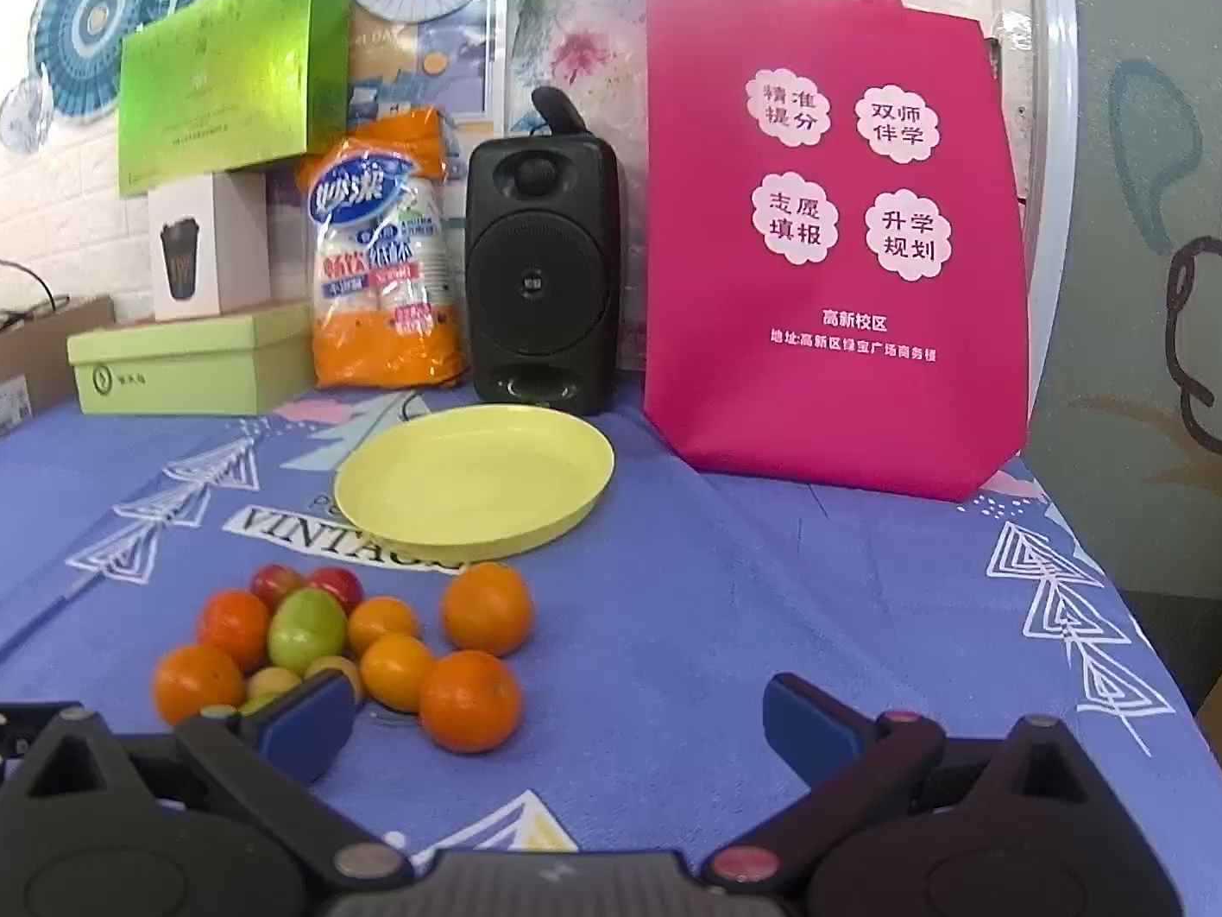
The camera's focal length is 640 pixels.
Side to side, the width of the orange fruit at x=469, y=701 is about 4.0 centimeters.
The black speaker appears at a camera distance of 47.3 centimeters.
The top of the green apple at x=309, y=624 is 2.4 centimeters above the table.
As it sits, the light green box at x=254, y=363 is 8.5 centimeters tall.
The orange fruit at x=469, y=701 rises 3.2 centimeters from the table.
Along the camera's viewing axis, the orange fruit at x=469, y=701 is 23.1 centimeters out.
